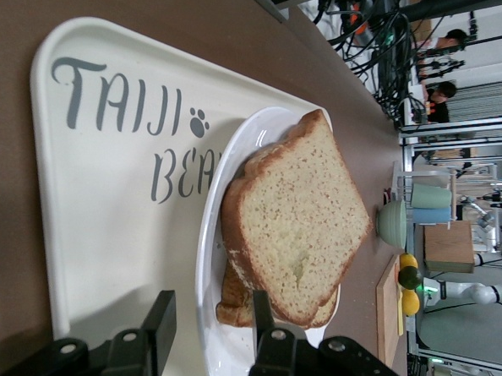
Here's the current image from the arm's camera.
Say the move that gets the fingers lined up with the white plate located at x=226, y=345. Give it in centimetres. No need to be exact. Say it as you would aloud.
Right: one centimetre, down: five centimetres

